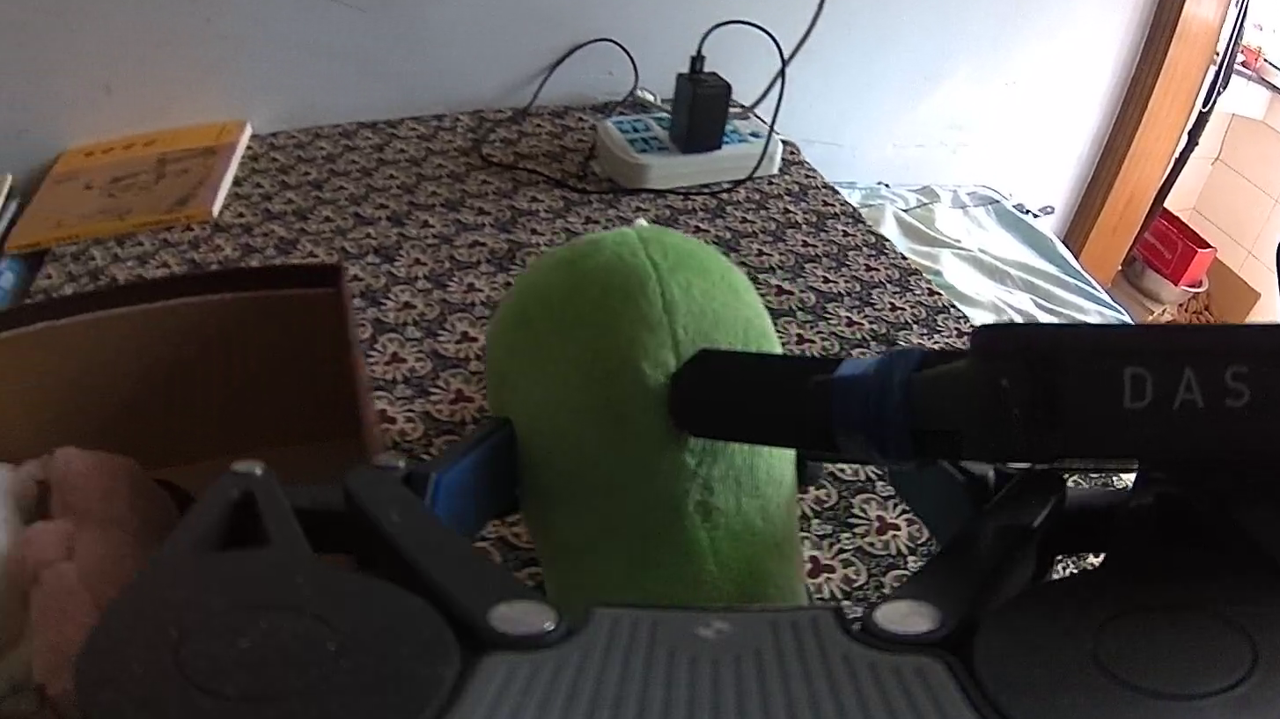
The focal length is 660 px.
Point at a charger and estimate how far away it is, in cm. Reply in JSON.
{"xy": [689, 141], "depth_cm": 56.7}
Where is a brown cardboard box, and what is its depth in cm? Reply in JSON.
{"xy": [179, 370], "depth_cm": 23.6}
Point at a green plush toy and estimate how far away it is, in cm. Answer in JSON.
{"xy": [645, 414], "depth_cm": 12.5}
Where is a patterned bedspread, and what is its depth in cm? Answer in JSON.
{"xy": [452, 229], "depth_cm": 48.2}
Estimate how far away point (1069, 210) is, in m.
1.354
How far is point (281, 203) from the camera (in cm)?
46.3
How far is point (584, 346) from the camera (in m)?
0.130
